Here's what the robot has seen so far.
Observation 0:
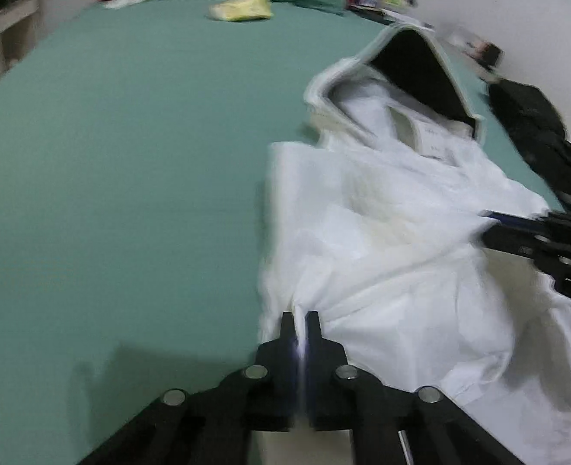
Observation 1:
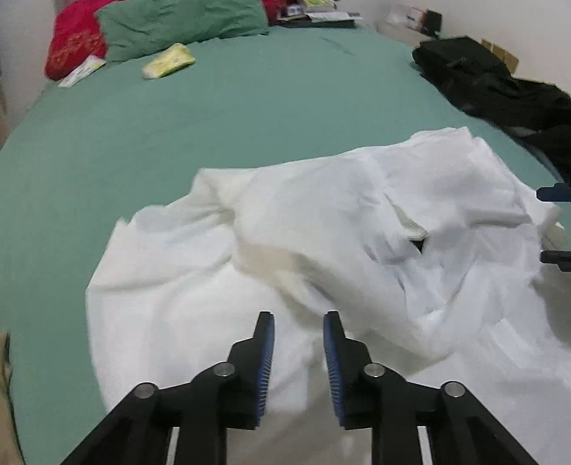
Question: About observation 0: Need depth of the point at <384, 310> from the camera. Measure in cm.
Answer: 12.0 centimeters

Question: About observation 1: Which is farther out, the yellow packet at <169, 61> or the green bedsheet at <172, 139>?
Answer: the yellow packet

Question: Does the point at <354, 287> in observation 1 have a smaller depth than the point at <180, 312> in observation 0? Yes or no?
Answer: no

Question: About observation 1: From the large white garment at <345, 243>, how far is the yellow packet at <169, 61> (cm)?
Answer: 60.1 centimeters

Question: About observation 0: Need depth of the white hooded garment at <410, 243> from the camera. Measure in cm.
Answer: 13.5 centimeters

